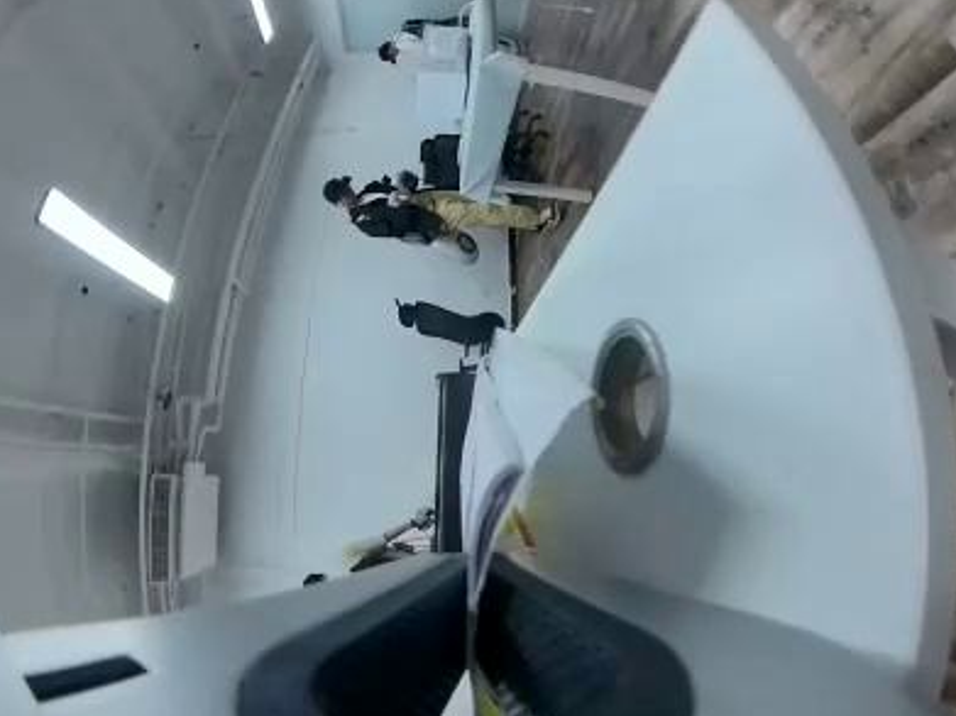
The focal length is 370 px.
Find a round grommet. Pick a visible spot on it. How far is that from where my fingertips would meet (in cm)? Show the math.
Where the fingertips would meet: at (453, 546), depth ≈ 10.7 cm
Round grommet: at (629, 394), depth ≈ 15.4 cm
Ahead = object depth − fingertip depth = 15.4 − 10.7 = 4.7 cm
Right of the fingertips ≈ 7.4 cm
Down from the fingertips ≈ -4.4 cm
Straight-line distance = √(ahead² + right² + down²) = √(4.7² + 7.4² + (-4.4)²) = 9.8 cm
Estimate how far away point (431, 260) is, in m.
3.793
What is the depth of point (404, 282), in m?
3.725
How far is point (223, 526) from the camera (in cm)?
303.9
